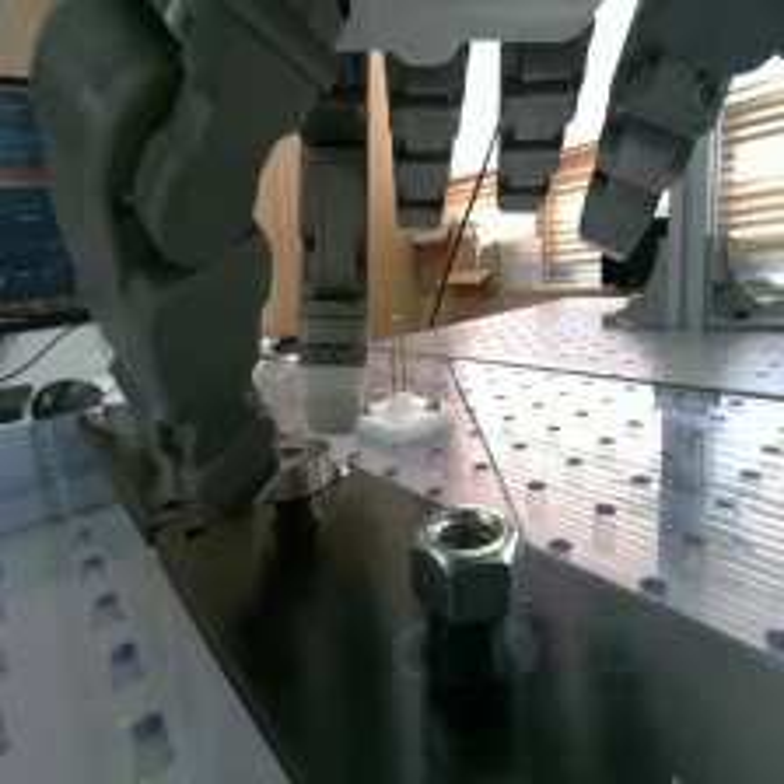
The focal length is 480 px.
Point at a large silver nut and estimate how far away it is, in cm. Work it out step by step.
Pixel: (463, 558)
Edges: (411, 565), (512, 565)
Size in the image = 512 − 411 = 101 px
Actual size ≈ 1.8 cm
Depth = focal length × actual size ÷ size in the image = 480 × 1.8 ÷ 101 = 8.6 cm
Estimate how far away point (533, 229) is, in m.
2.967
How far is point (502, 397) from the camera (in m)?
0.269
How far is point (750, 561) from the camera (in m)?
0.116
